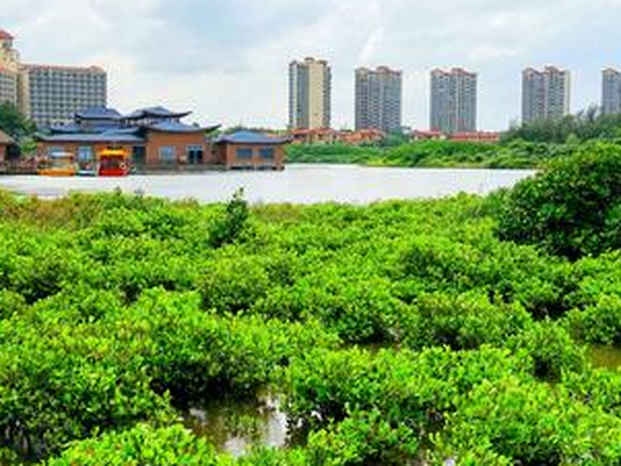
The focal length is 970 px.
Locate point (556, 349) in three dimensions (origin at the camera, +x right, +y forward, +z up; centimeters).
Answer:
(275, 1106, -132)

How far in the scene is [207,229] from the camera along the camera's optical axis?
21.1 meters

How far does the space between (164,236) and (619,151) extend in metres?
9.52

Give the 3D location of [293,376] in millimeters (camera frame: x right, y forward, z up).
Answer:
(-170, 9512, -1418)

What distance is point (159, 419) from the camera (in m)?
8.64

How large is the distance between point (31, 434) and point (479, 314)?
6.11 metres

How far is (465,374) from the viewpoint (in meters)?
9.53

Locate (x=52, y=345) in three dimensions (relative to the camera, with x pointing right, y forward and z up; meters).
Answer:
(-2.55, 9.39, -1.11)

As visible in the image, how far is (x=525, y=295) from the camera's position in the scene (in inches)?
578

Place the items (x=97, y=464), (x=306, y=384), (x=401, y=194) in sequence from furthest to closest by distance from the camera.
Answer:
(x=401, y=194), (x=306, y=384), (x=97, y=464)

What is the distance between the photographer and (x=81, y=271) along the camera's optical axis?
15216mm

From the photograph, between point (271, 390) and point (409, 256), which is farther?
point (409, 256)

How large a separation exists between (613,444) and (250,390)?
4.59 meters

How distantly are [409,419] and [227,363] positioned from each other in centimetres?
225

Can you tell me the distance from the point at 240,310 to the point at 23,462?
228 inches

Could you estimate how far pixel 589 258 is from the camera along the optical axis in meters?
16.7

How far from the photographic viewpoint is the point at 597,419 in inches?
313

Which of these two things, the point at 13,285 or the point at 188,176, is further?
the point at 188,176

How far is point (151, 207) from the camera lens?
25601 mm

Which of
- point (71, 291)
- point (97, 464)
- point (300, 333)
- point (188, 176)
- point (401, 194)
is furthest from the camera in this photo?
point (188, 176)

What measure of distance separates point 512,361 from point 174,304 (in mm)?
4549

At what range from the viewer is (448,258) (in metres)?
15.8

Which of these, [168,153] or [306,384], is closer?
[306,384]
